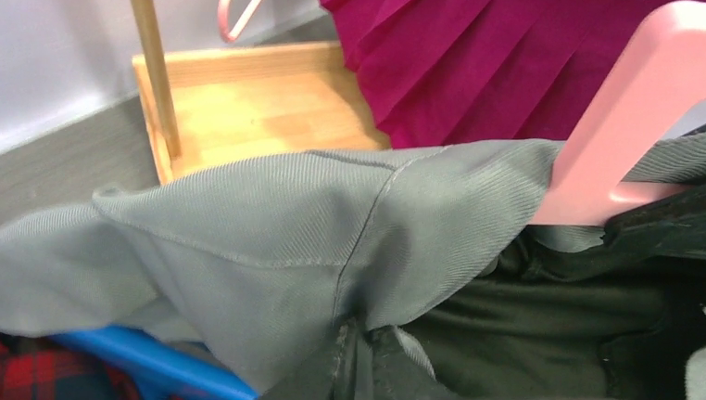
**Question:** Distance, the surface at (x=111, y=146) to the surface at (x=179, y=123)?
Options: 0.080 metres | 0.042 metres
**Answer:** 0.080 metres

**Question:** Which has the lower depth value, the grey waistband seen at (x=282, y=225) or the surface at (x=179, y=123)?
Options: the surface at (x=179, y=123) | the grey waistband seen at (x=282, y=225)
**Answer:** the grey waistband seen at (x=282, y=225)

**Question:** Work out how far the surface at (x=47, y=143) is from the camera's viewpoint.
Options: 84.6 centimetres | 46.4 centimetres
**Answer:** 46.4 centimetres

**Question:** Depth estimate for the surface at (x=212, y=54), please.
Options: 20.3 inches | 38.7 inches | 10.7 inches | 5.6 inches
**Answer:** 20.3 inches

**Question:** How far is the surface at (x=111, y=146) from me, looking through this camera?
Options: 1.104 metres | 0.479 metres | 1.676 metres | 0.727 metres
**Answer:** 0.479 metres

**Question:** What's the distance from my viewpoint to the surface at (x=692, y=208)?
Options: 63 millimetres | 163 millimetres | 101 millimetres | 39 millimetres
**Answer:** 101 millimetres

